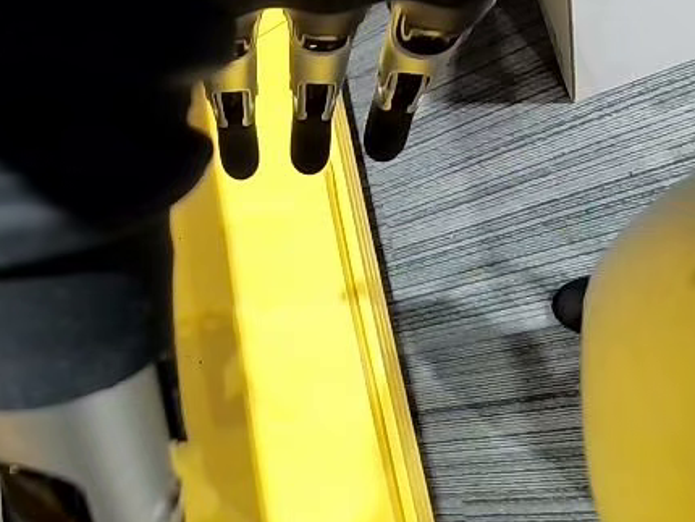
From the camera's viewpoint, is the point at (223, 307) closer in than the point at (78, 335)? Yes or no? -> no
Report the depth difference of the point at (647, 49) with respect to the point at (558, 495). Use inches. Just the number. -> -3.4
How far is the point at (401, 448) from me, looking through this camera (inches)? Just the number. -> 17.4
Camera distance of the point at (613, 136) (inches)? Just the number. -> 21.6
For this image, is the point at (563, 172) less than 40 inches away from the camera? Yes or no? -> yes
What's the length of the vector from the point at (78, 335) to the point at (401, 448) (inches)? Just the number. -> 16.6
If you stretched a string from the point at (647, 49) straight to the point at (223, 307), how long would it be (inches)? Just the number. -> 18.0
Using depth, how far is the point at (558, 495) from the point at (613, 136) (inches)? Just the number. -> 15.1
